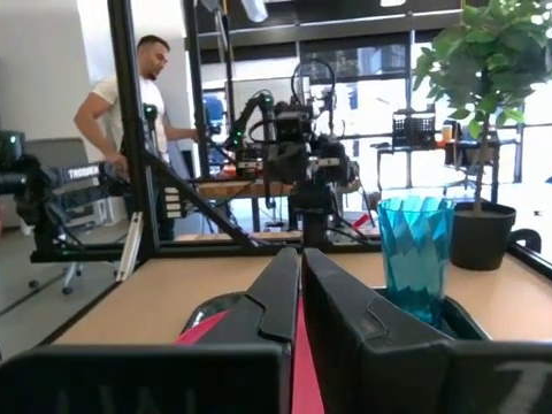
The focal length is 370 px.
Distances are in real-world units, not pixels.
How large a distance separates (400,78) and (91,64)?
12.295 feet

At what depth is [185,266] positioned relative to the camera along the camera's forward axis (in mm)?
793

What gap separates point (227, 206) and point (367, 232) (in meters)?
1.304

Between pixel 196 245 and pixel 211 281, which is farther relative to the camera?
pixel 196 245

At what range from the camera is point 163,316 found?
0.565 m

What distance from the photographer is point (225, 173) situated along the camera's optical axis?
7.591ft

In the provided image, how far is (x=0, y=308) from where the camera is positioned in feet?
9.547

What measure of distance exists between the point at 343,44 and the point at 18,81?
3.925m

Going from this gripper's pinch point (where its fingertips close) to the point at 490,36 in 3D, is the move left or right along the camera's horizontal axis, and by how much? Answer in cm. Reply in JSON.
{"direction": "right", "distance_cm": 30.1}

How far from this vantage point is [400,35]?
4606mm

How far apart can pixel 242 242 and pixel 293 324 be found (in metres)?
0.768

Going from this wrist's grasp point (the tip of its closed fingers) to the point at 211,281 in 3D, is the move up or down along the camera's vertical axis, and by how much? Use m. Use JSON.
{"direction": "down", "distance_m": 0.120}

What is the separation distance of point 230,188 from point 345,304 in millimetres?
1993

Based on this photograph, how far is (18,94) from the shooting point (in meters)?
4.287

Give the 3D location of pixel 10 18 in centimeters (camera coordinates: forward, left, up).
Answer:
(417.4, 303.3, 215.2)

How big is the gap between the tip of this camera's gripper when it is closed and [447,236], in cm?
38.1

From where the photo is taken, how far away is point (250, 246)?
2.712 feet

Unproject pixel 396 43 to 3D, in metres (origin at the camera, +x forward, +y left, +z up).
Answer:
(4.627, -1.495, 2.039)

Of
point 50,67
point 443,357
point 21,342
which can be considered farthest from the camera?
point 50,67

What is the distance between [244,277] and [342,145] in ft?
0.996

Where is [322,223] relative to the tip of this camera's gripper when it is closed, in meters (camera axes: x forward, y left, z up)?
(0.680, -0.089, -0.017)

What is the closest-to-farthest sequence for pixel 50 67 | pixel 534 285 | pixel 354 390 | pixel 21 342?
1. pixel 354 390
2. pixel 534 285
3. pixel 21 342
4. pixel 50 67

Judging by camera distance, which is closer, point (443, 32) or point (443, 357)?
point (443, 357)

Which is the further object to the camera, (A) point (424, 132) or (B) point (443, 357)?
(A) point (424, 132)

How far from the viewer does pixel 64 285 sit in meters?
3.188

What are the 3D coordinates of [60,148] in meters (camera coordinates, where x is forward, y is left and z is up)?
(3.239, 1.905, 0.513)

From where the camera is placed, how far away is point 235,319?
0.214 feet
